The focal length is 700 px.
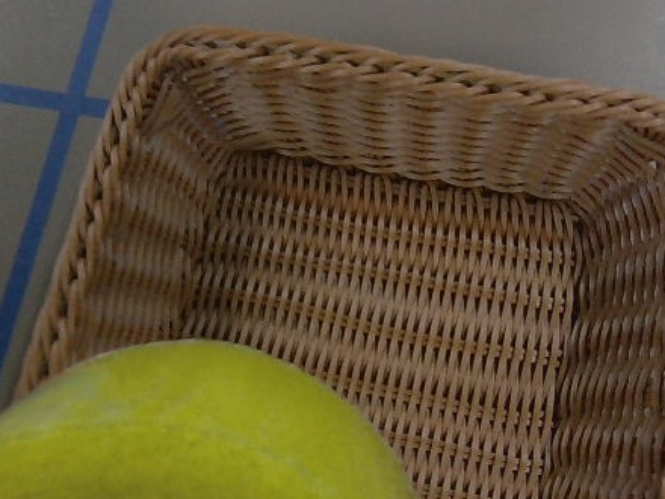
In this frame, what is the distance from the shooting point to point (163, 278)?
0.313m

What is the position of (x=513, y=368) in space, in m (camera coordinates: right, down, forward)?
(0.080, 0.052, 0.310)

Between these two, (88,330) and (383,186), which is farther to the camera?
(383,186)

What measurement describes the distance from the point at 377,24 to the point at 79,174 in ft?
0.555

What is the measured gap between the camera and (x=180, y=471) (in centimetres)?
11.2

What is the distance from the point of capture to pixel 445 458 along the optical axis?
0.306 meters

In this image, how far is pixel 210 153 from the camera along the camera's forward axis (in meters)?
0.328

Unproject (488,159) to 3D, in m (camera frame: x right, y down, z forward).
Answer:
(0.069, -0.040, 0.309)

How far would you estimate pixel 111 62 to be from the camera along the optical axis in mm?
364

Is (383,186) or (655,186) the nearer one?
(655,186)

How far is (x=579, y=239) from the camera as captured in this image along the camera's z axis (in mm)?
317

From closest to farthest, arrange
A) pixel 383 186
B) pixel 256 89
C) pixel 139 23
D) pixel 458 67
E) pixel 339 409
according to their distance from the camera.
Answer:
pixel 339 409, pixel 458 67, pixel 256 89, pixel 383 186, pixel 139 23

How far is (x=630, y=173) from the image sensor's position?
0.289 meters

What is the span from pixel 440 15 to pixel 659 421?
21.9cm

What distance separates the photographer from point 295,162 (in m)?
0.336

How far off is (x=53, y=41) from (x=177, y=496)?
321mm

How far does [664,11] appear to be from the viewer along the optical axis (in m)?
0.350

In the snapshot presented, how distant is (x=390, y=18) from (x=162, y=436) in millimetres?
293

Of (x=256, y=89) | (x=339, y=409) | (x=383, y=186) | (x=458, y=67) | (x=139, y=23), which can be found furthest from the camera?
(x=139, y=23)

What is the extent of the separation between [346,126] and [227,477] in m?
0.221

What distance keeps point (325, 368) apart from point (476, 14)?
0.195m

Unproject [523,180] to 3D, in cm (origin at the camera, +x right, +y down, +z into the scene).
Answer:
(8.6, -3.1, 31.5)

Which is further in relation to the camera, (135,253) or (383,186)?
(383,186)
